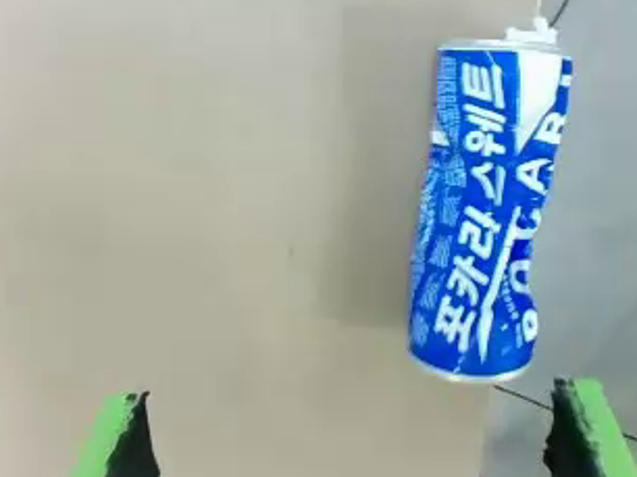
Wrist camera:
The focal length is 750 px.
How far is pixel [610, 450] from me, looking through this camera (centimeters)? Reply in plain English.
Relative to the camera, pixel [610, 450] sits at a depth of 11 cm.
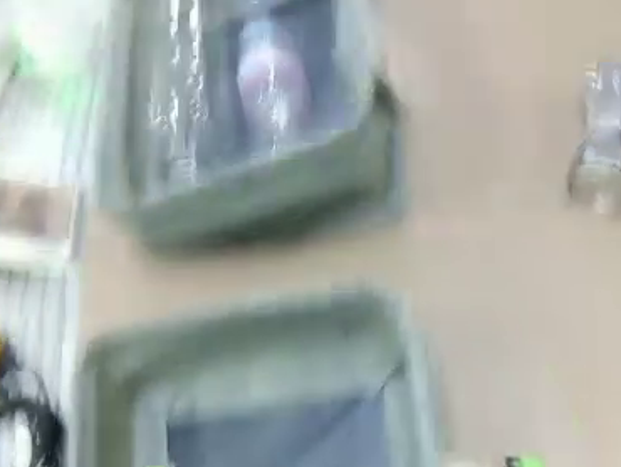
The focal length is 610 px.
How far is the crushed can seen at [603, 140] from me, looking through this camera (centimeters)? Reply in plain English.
Relative to the camera, the crushed can seen at [603, 140] sits at a depth of 40 cm.
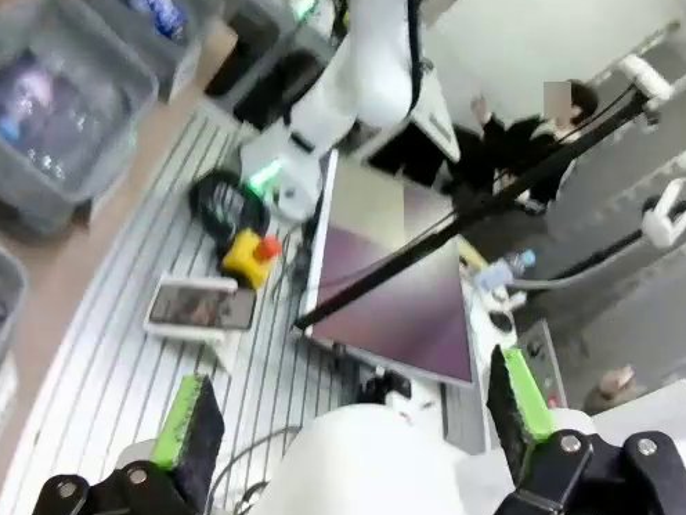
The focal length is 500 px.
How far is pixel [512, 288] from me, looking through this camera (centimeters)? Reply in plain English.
Relative to the camera, pixel [512, 288] sits at a depth of 158 cm.
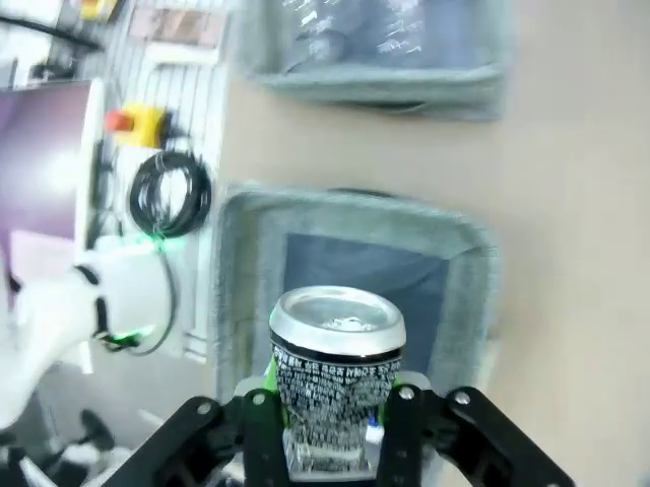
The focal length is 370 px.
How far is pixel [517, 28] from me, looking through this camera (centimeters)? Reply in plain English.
Relative to the camera, pixel [517, 28] sits at a depth of 27 cm.
